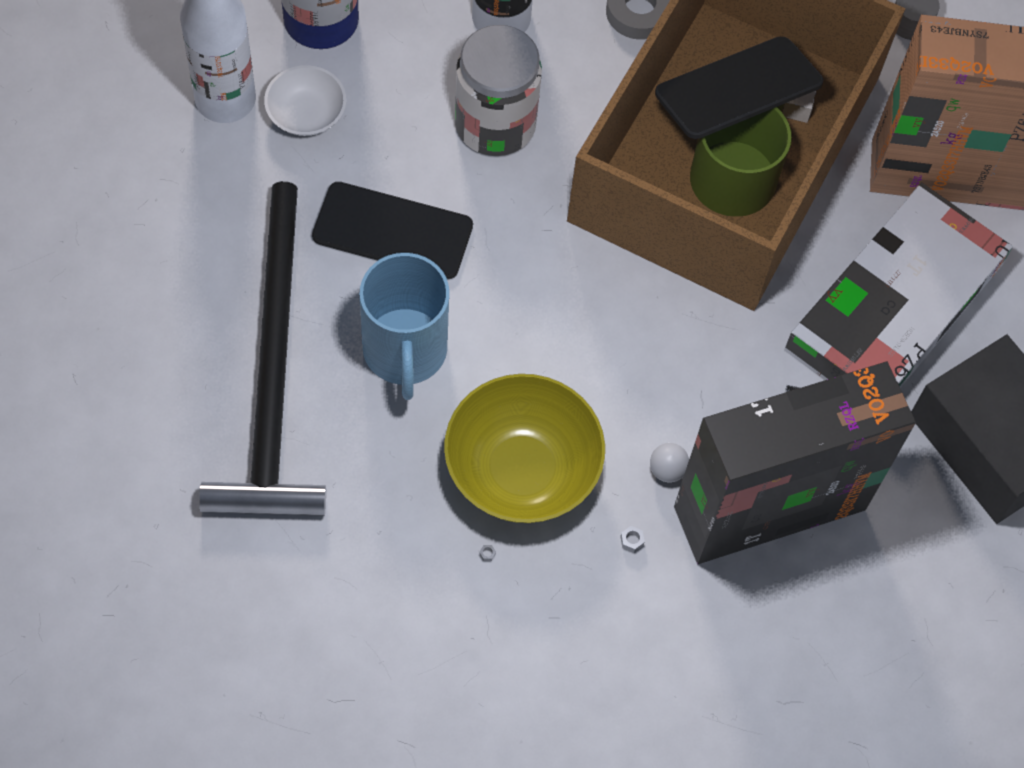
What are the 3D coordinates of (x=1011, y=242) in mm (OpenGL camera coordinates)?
(484, 137, -1930)

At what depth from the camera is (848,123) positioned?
1.895 meters

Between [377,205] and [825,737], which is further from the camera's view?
[377,205]

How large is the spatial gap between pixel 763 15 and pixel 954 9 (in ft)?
0.681

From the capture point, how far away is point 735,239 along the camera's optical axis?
1793mm

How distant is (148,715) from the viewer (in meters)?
1.697

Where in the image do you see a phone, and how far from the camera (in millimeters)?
[391, 227], 1896 millimeters

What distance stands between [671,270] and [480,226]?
0.616 feet

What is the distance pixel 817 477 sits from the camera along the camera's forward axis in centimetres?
166.5

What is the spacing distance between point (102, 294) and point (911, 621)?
2.623 ft

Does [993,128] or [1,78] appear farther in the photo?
[1,78]

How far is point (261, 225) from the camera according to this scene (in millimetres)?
1900

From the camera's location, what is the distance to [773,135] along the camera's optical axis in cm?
191.0

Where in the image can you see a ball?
(669, 462)

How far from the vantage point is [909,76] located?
180.1 centimetres

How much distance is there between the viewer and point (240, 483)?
1767 mm

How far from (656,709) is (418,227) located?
51.3 centimetres

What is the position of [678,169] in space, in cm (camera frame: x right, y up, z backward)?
(16.3, 20.9, -194.3)
